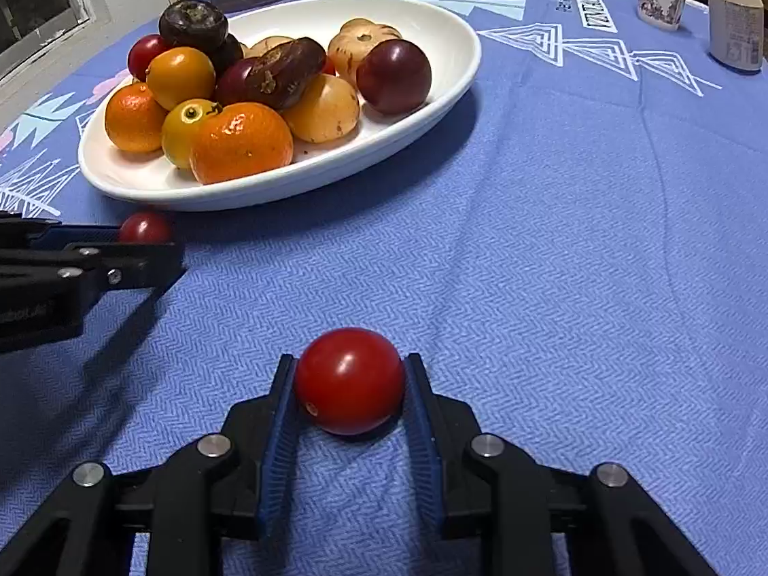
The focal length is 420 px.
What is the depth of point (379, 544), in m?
0.095
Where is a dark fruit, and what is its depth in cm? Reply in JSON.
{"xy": [394, 73], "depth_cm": 18.6}
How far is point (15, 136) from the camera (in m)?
0.358
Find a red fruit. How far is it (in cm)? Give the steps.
Position in the image: (348, 376)
Endpoints: (307, 411), (395, 348)
Size in pixels = √((395 - 307)² + (411 - 348)²) = 108 px
Actual size ≈ 2.9 cm
Distance = focal length · actual size / size in pixels = 420 · 2.9 / 108 = 11.3 cm
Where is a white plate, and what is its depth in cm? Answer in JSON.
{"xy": [447, 39], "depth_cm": 23.5}
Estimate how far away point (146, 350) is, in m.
0.151
